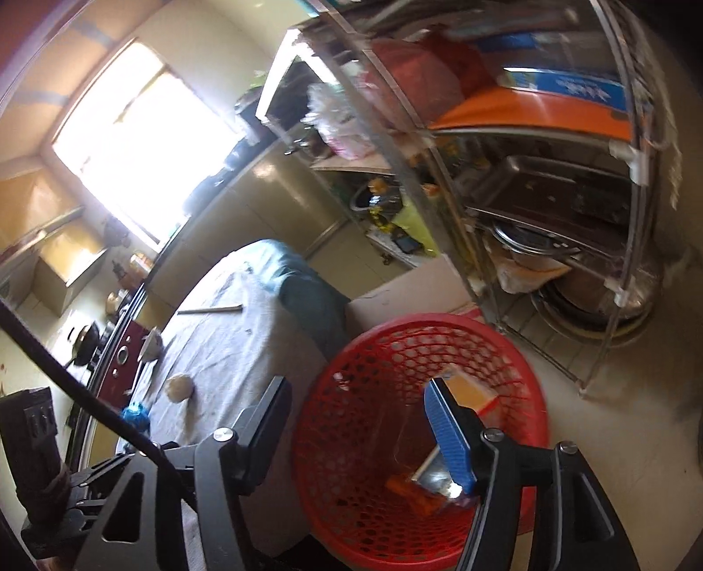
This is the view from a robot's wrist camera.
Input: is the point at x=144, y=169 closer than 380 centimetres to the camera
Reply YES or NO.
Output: YES.
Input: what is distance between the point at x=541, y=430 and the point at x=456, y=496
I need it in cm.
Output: 12.0
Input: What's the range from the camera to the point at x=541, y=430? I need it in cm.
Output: 13.4
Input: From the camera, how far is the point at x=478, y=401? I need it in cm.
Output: 22.1
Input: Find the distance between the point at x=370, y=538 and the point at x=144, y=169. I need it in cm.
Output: 252.2
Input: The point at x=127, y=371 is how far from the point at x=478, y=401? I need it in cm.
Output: 134.2
